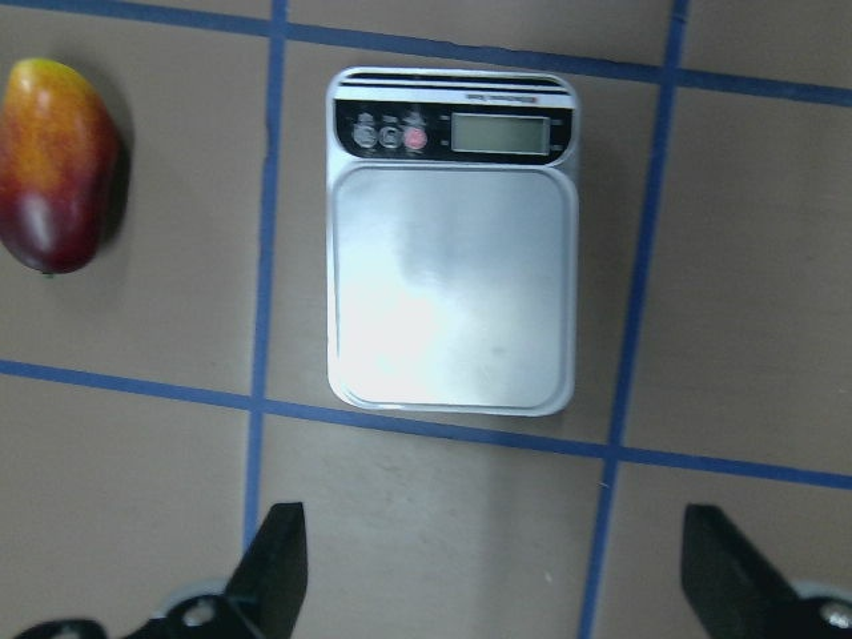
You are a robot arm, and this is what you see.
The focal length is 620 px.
**Tell me if the scale is wider than 0.3 metres.**
no

**Looking at this photo, what's the depth of the scale?**
0.368 metres

